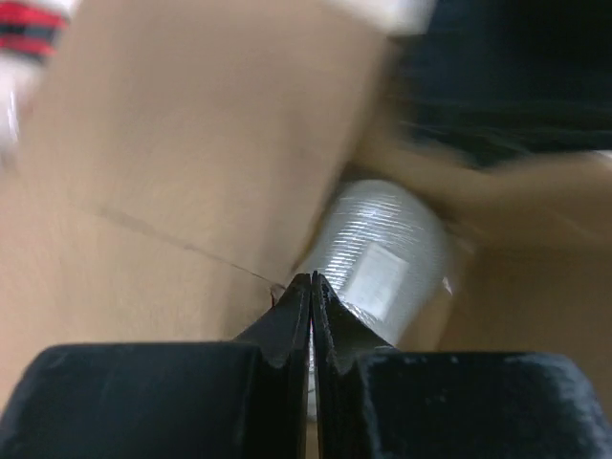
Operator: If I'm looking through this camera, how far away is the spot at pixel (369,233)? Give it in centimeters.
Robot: It's about 25.6 centimeters away.
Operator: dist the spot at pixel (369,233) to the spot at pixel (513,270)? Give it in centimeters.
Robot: approx 11.3 centimeters
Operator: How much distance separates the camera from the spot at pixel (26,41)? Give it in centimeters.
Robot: About 26.2 centimeters from the camera.
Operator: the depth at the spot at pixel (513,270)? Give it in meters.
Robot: Depth: 0.274 meters.
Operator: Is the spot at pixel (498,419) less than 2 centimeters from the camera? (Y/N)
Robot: N.
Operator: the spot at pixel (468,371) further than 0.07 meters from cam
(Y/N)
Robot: N.
